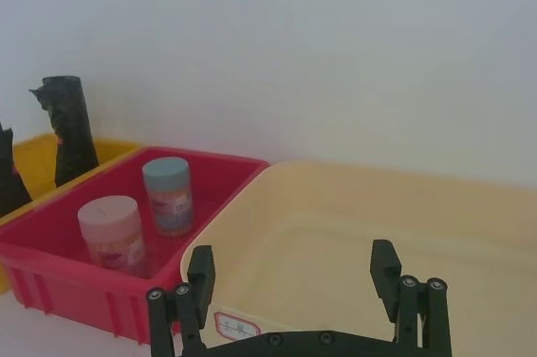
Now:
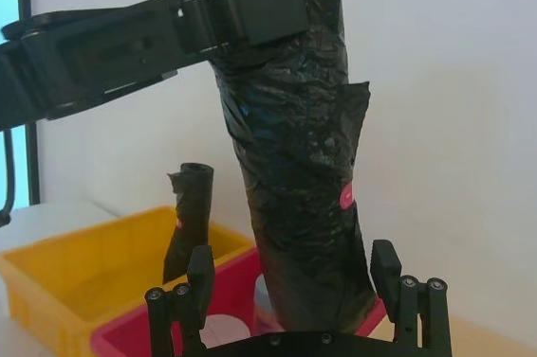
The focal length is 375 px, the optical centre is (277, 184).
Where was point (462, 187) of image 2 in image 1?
[305, 41]
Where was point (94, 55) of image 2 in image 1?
moved
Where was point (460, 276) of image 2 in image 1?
[320, 123]
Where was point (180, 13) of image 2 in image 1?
moved
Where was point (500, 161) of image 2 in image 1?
[329, 9]
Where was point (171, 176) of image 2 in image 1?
[34, 92]
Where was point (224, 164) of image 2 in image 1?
[92, 73]
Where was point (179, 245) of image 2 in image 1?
[66, 160]
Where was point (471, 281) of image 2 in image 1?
[329, 126]
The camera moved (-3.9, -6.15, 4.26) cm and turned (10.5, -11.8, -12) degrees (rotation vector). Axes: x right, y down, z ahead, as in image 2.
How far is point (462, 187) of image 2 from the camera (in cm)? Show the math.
In image 1: (305, 41)
Lens distortion: small
With the camera's turn undone = (305, 41) rotated by (-10.5, 11.8, 12) degrees = (404, 127)
Shift in y = 127 - 187 = -60 px
Pixels from centre = 127 - 184 = -57 px
Depth = (focal length * move down - pixels from centre * move ahead) / shift = (375 * (-6.15) - (-57) * 4.26) / (-60) = (-2306.25 - (-242.82)) / (-60) = -2063.43 / (-60) = 34.4 cm
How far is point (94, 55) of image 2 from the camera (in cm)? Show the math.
In image 1: it moved, so can't triangulate
Depth ≈ 10.3 cm
